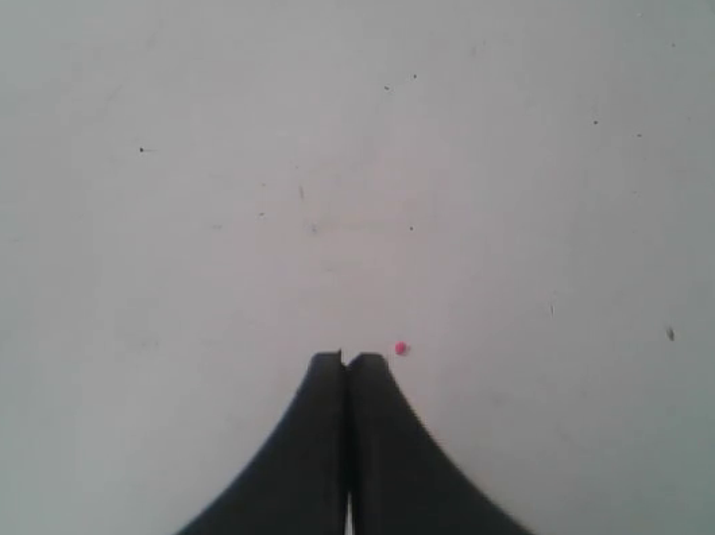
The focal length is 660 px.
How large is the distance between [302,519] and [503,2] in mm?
295

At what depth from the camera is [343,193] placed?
24.4cm

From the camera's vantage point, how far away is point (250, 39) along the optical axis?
0.920 feet

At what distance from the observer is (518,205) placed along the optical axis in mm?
250

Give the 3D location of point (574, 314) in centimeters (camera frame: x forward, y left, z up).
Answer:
(22.9, -7.3, -1.6)

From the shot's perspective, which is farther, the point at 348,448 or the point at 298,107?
the point at 298,107

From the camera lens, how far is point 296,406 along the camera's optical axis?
97mm

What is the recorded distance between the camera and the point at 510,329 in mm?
223

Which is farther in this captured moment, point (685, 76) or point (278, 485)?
point (685, 76)

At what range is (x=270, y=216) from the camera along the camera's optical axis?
23.5cm

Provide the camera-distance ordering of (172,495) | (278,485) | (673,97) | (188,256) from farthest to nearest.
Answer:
(673,97) > (188,256) > (172,495) > (278,485)

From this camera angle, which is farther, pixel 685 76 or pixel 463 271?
pixel 685 76

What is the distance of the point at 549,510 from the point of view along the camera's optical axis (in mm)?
195

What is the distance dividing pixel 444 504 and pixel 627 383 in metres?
0.16

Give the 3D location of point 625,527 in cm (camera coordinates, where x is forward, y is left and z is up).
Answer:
(19.5, -7.5, -7.3)

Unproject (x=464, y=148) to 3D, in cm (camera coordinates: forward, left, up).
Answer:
(26.2, -4.3, 4.7)

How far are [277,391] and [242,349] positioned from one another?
1.7 cm

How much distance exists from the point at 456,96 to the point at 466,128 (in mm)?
18

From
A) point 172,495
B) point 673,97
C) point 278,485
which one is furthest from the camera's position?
point 673,97

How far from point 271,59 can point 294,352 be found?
13.3 cm

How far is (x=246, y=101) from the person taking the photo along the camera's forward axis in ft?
0.86

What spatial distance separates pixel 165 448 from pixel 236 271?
0.06 m

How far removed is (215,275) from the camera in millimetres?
220
